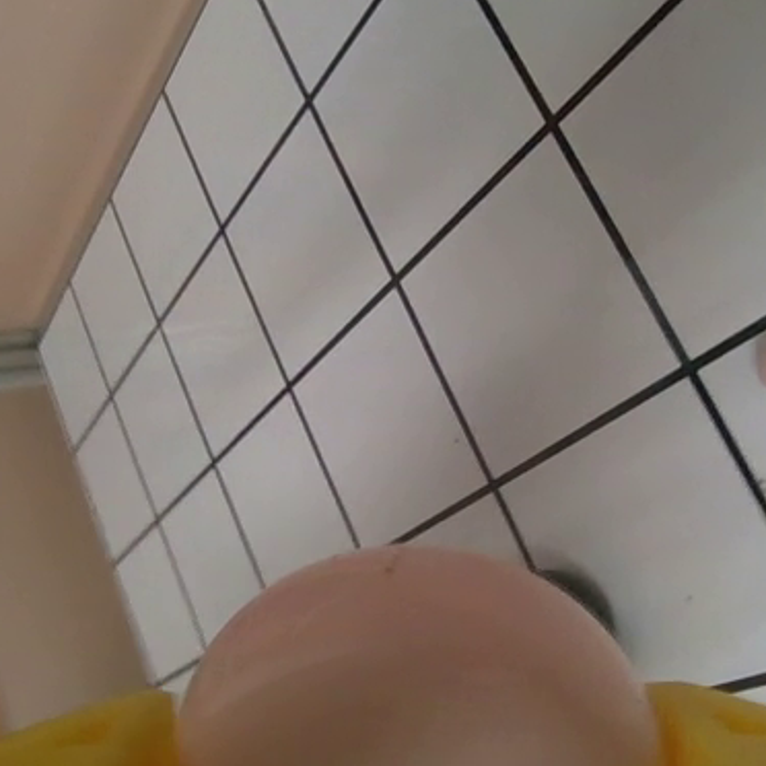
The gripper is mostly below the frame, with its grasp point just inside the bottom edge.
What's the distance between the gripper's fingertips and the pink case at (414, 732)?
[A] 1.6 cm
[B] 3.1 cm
A

